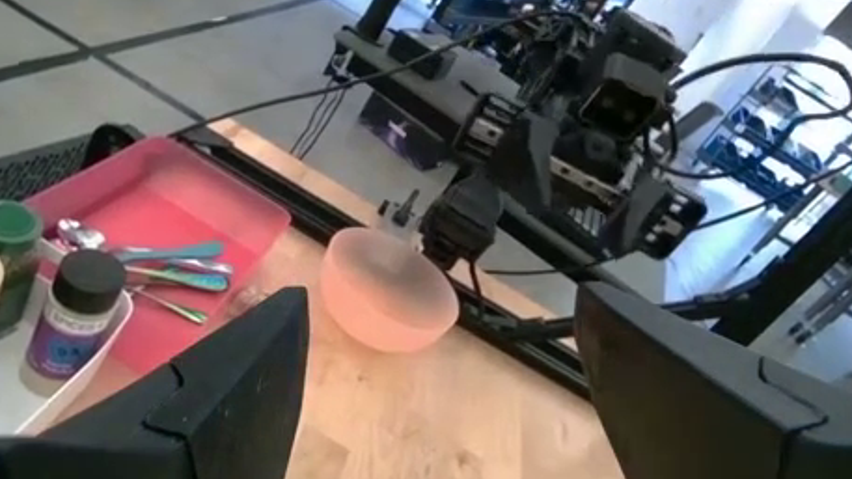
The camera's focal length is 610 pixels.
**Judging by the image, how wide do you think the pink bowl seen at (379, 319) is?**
16.4 centimeters

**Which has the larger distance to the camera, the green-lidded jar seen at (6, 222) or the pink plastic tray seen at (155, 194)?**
the pink plastic tray

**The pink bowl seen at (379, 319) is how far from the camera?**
66.0 centimeters

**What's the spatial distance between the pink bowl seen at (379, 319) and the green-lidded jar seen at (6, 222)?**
37.2 centimeters

